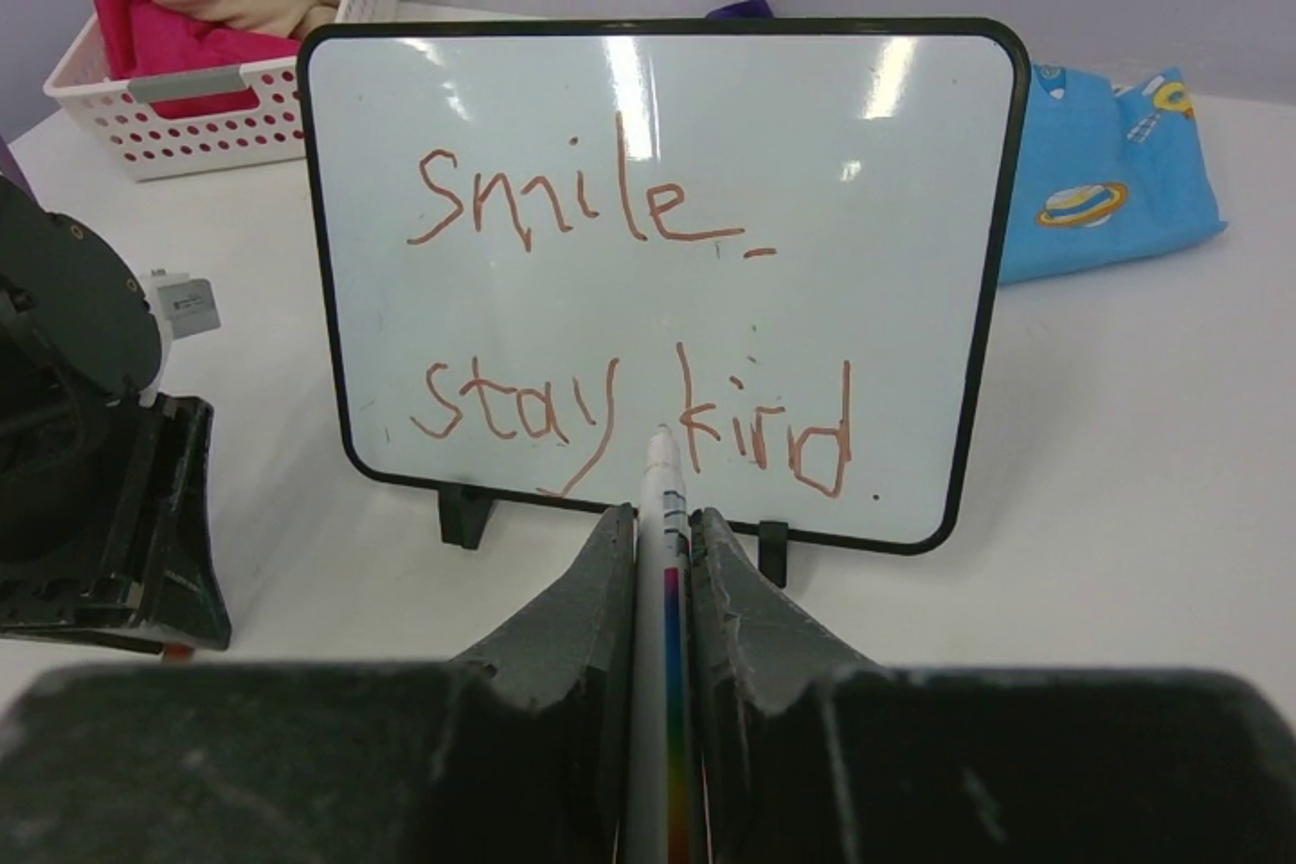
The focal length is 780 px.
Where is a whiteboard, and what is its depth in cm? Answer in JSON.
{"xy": [663, 215], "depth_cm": 31.5}
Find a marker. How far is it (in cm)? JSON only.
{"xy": [657, 656], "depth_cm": 10.7}
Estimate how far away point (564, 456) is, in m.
0.36
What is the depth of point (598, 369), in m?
0.34
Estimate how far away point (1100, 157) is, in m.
0.48
